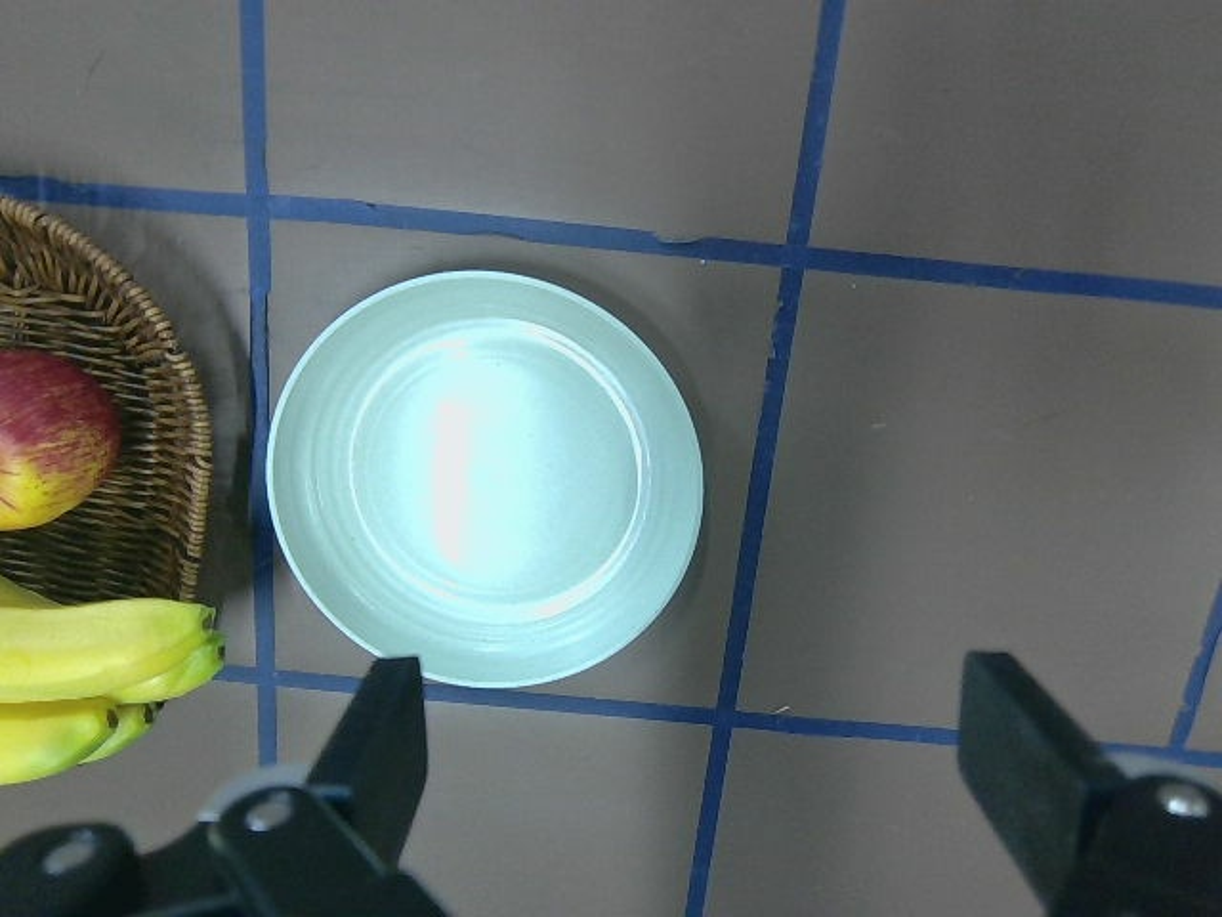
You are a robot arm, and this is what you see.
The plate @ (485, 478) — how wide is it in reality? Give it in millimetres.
approx. 197 millimetres
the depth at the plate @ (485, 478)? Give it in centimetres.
approx. 42 centimetres
